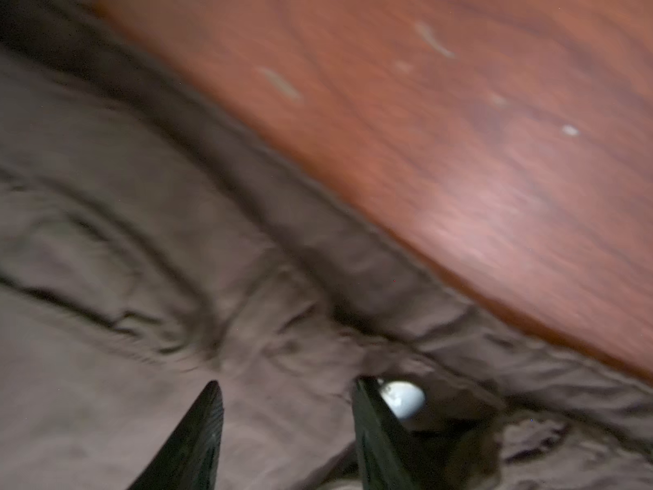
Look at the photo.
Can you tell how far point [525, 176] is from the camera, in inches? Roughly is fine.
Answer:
3
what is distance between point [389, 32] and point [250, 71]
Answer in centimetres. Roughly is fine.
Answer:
3
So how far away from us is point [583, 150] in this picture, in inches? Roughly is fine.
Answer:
3
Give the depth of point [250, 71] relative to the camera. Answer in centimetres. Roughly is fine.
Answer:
7
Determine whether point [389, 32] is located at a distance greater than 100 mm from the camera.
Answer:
no
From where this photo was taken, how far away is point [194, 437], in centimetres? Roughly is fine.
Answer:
6
